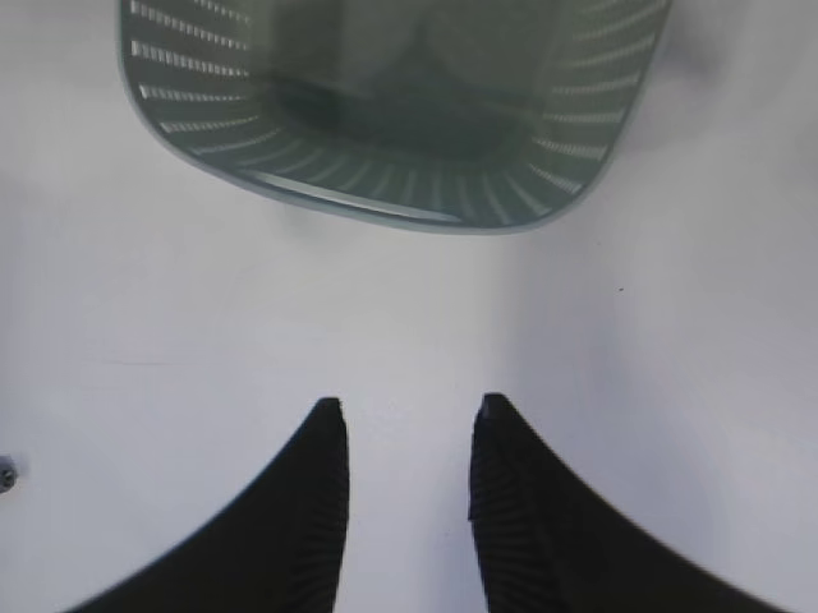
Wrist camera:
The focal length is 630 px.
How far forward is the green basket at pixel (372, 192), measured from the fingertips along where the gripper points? Projected onto the approach axis, the distance from the fingertips to the green basket at pixel (372, 192) comes to 4.3 inches.
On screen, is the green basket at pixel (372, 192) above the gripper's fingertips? Yes.
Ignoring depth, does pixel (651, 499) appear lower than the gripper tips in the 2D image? Yes.
